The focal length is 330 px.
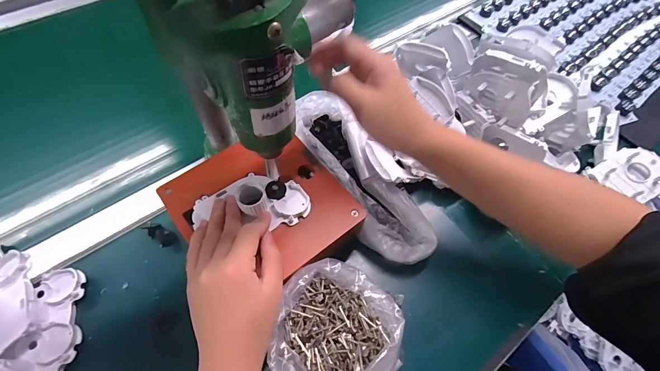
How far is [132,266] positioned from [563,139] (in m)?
0.53

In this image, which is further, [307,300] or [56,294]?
[56,294]

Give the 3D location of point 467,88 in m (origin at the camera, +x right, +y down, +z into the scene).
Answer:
(0.173, -0.121, 0.408)

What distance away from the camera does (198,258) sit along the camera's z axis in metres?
0.27

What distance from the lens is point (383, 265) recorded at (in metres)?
0.37

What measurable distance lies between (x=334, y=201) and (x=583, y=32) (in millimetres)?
564

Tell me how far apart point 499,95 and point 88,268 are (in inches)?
19.45

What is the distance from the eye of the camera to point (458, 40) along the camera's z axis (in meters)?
0.40

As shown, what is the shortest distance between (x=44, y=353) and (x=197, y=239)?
169 millimetres

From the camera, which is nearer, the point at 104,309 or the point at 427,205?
the point at 104,309

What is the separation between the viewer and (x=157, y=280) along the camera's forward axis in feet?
1.14

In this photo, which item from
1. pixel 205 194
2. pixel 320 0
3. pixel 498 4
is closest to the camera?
pixel 320 0

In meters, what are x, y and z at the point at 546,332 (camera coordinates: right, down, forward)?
(0.329, 0.223, 0.495)

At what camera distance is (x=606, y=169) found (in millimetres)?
402

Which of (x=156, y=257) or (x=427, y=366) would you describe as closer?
(x=427, y=366)

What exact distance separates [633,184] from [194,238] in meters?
0.50

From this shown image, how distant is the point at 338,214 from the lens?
0.32 m

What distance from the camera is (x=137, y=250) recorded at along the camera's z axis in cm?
35.8

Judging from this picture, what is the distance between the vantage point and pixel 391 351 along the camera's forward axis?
0.809 feet

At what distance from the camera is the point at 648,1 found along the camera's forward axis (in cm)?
62.5

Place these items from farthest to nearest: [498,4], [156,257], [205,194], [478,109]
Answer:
[498,4]
[478,109]
[156,257]
[205,194]

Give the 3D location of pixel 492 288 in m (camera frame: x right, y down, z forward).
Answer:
(0.183, 0.115, 0.366)

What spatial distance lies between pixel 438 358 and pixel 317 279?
15.2 centimetres
